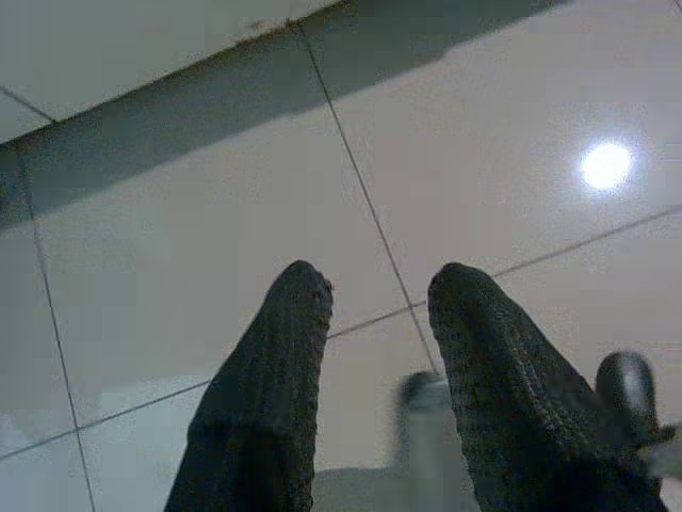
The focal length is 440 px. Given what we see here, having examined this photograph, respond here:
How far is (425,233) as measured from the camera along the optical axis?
0.673 meters

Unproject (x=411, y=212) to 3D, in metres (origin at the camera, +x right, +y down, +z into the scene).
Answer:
(0.105, -0.069, 0.682)

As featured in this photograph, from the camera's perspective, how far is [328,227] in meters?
0.698

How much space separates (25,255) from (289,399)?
0.918m

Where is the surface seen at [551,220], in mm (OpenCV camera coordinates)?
(312, -55, 651)

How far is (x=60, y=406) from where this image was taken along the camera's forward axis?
0.705 meters

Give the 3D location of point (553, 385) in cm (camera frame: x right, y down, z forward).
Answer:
(3.1, 1.9, 6.3)

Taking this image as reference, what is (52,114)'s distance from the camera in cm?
72.0

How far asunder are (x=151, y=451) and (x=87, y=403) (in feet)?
0.450

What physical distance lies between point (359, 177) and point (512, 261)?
0.272m

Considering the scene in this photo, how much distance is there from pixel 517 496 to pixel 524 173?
682 mm

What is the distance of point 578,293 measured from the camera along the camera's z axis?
0.629 m

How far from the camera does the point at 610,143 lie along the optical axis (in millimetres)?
672

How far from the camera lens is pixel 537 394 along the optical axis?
6.2 centimetres

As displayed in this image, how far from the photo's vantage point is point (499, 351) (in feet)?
0.225

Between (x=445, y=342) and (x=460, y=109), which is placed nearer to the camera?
(x=445, y=342)

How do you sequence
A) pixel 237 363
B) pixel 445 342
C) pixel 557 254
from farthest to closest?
pixel 557 254 → pixel 445 342 → pixel 237 363

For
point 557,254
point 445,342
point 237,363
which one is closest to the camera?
point 237,363

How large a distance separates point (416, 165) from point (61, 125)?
2.220ft

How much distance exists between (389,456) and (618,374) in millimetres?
320

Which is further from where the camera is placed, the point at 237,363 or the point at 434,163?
the point at 434,163

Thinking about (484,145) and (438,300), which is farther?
(484,145)

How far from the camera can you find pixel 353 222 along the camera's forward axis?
0.694 meters
